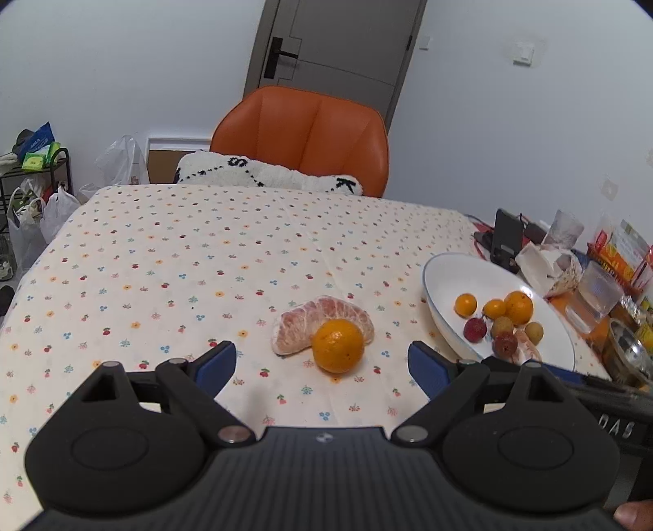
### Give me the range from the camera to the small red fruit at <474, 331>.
26.5 centimeters.

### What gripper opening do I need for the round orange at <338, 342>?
Close to 3.6 centimeters.

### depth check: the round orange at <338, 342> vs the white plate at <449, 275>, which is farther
The white plate sits farther back.

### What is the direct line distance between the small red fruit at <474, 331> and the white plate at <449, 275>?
8.5 centimeters

